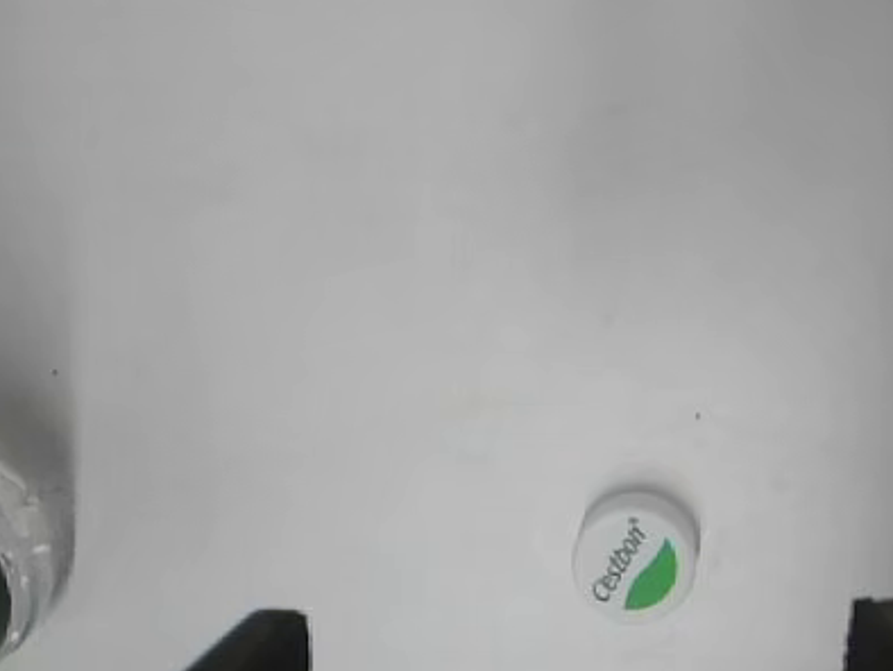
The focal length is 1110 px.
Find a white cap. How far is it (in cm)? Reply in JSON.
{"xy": [638, 547], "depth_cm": 28.0}
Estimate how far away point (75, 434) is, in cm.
30.5
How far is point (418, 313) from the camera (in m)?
0.284
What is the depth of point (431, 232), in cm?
27.8
